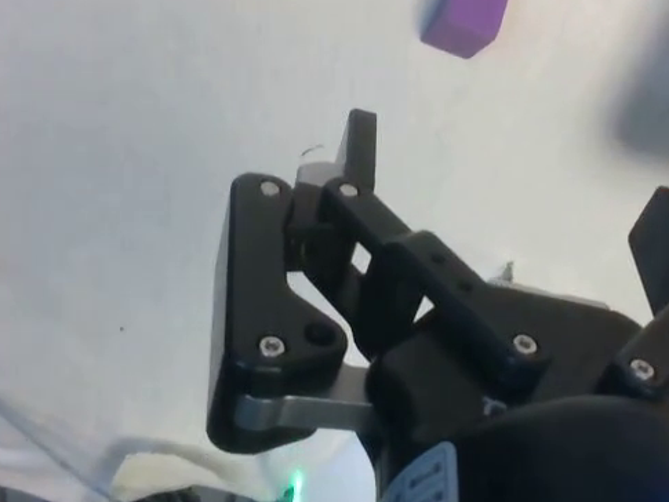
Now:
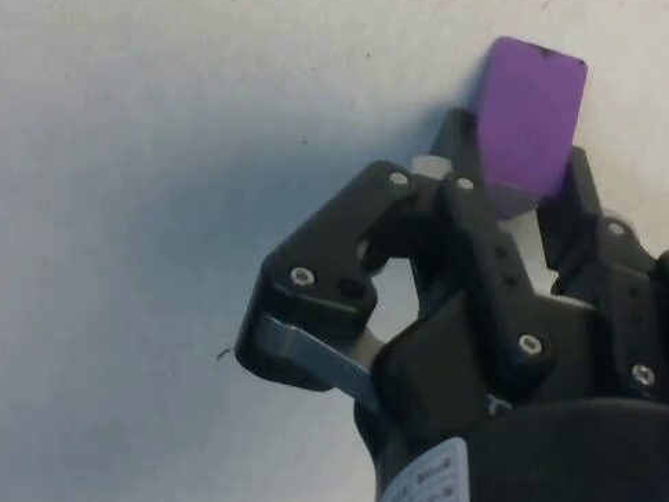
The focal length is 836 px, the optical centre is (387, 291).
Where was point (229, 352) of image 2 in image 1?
[309, 151]
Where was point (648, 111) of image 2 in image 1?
out of view
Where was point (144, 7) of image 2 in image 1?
out of view
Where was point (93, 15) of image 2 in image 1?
out of view
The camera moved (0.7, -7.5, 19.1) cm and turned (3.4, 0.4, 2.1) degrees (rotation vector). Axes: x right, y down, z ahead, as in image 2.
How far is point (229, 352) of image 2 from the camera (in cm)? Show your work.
In image 1: (309, 151)
Lens distortion: small
Corrected for the turn = (309, 151) rotated by (-3.4, -0.4, -2.1) degrees = (300, 204)
Shift in y = 204 - 352 = -148 px
Pixels from centre = 204 - 291 = -87 px
Depth = (focal length * move down - pixels from centre * move ahead) / shift = (836 * (-7.5) - (-87) * 19.1) / (-148) = (-6270 - (-1661.7)) / (-148) = -4608.3 / (-148) = 31.1 cm
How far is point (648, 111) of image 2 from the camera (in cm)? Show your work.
In image 1: out of view, so can't triangulate
Depth by eye ~ 25.7 cm
